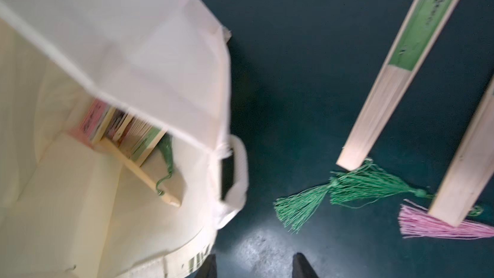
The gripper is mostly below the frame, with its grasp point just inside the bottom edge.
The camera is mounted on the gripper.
The lateral shift required before the jaws line up with the pink tassel at pixel (453, 228) is eighteen centimetres to the right.
The approach-axis offset between the TCP and the pink tassel at pixel (453, 228) is seven centimetres.
